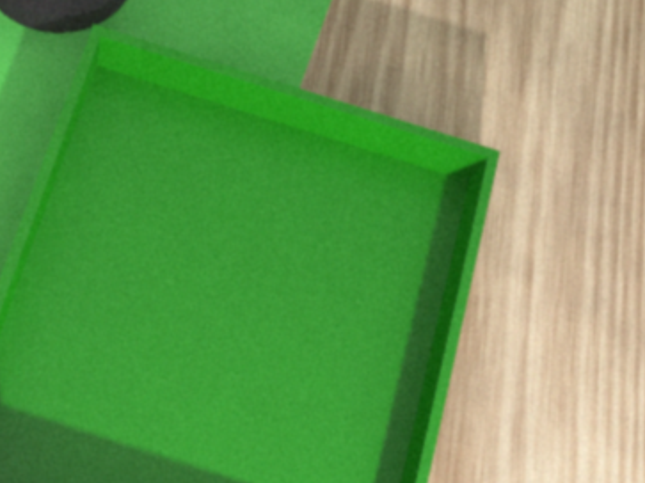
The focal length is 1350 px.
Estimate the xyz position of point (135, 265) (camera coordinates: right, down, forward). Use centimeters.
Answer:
(-11.6, 1.5, 84.3)

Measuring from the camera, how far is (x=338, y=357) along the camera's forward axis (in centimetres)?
85.0

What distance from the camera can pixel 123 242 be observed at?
0.847 meters

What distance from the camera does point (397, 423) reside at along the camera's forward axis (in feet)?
2.768

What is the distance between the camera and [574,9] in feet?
3.192

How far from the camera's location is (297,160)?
889 millimetres

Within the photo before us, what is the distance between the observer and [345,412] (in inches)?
33.04

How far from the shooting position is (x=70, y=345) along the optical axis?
818 mm

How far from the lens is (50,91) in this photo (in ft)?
2.867

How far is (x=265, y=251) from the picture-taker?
86.4 centimetres
